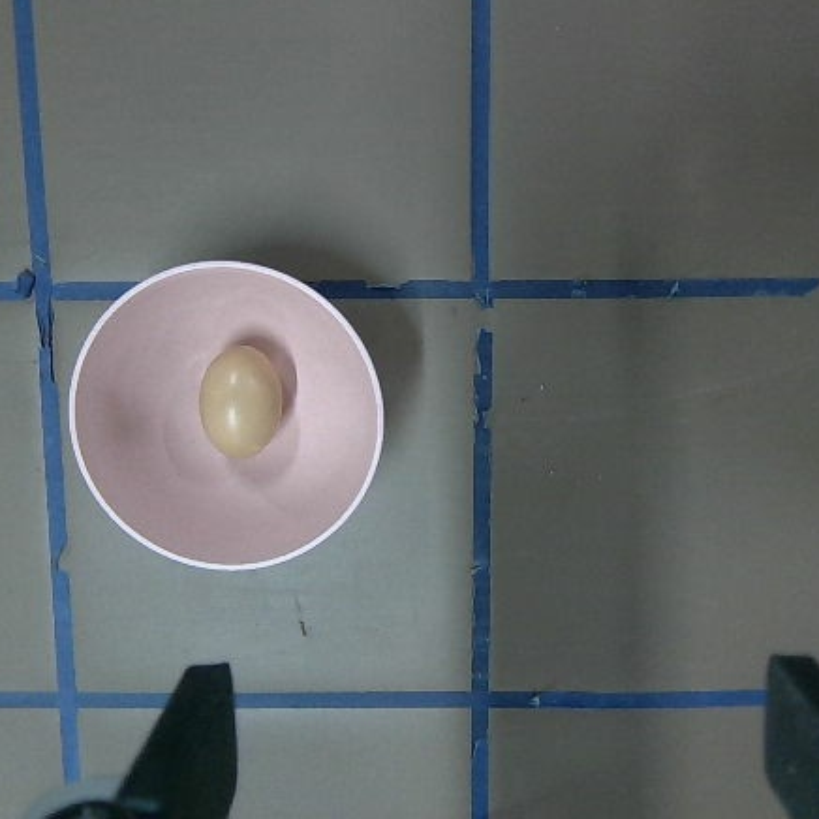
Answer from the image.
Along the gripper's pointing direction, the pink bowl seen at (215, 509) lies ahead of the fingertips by 295 mm.
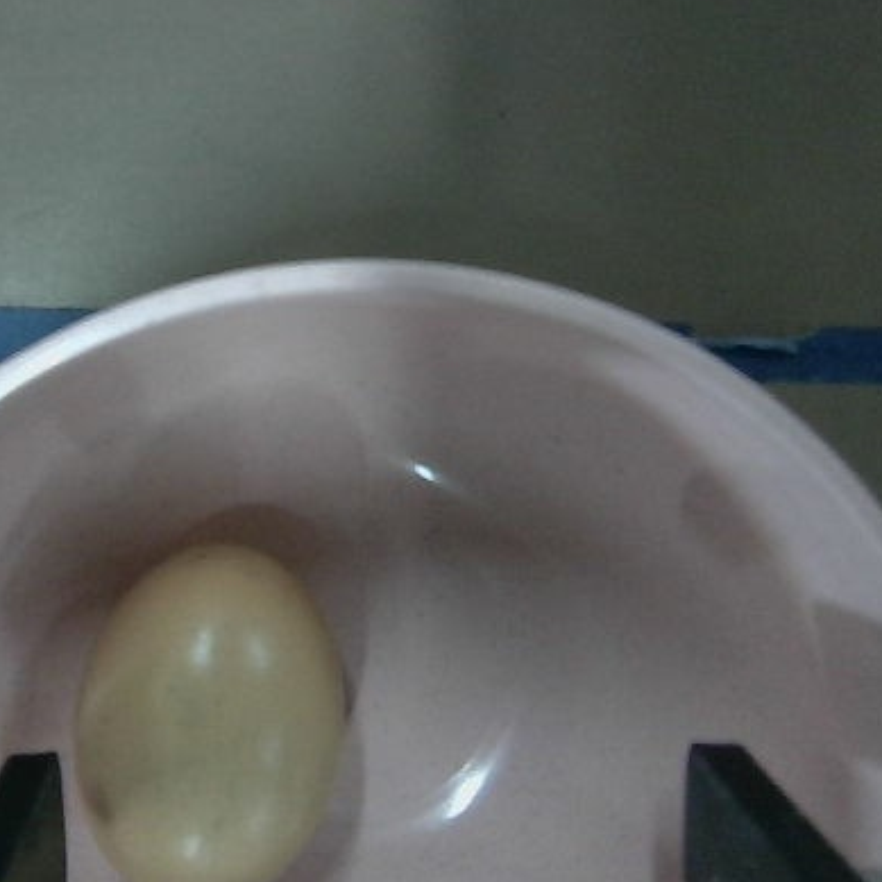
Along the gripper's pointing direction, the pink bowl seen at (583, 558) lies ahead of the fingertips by 17 mm.
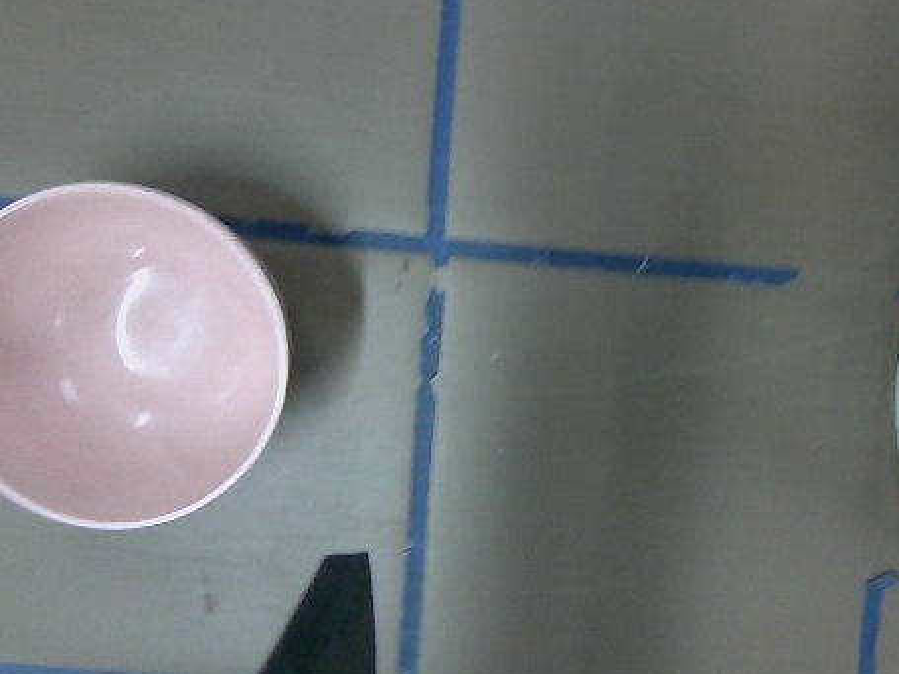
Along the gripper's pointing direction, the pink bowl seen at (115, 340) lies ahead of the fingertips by 285 mm.
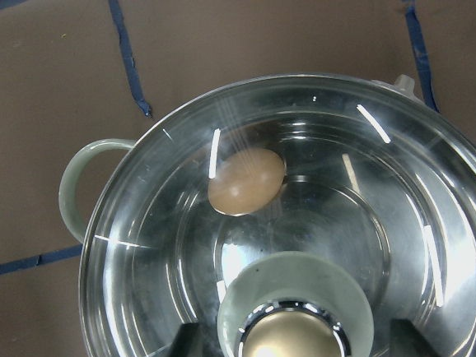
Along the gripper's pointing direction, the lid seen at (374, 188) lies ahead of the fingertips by 111 mm.
